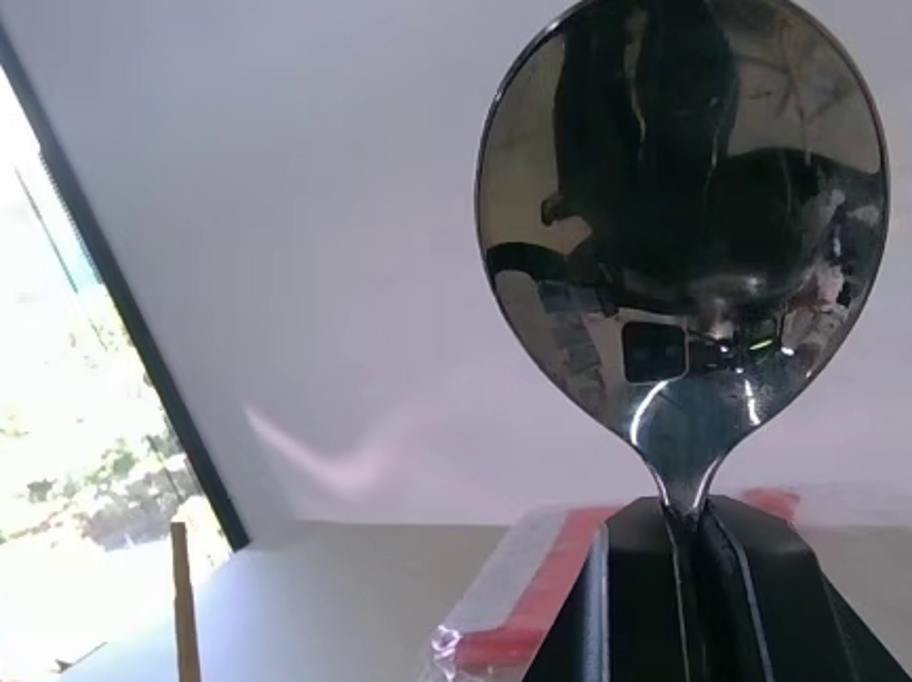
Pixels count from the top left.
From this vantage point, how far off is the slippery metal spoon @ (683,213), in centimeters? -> 9.7 centimeters
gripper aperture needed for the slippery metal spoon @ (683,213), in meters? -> 0.050 meters
